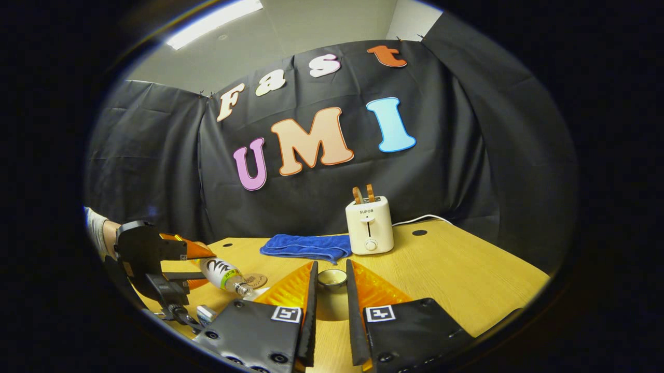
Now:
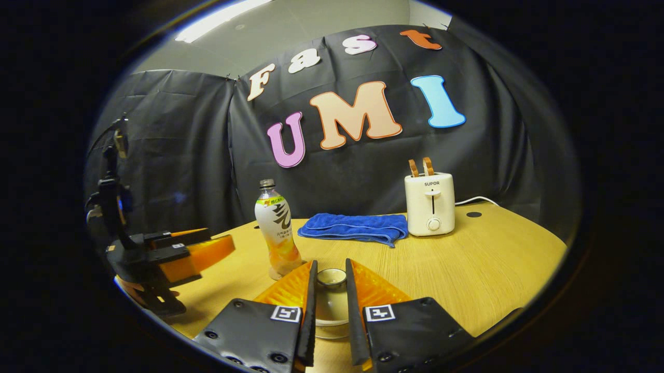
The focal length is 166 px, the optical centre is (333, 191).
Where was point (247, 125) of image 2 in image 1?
[215, 146]
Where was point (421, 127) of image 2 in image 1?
[372, 152]
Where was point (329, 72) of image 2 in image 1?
[292, 97]
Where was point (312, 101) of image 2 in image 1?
[273, 128]
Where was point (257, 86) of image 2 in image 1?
[226, 107]
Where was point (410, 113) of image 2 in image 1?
[363, 138]
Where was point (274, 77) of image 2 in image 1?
[242, 99]
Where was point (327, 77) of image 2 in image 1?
[289, 102]
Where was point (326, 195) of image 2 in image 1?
[286, 216]
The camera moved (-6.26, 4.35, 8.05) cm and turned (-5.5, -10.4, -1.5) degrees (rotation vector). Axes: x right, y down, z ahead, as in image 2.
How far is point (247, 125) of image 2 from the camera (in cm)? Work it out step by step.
Same point in image 1: (215, 146)
Lens distortion: too large to triangulate
Estimated depth ≈ 102.1 cm
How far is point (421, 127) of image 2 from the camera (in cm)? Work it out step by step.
Same point in image 1: (372, 152)
Lens distortion: too large to triangulate
Estimated depth ≈ 58.9 cm
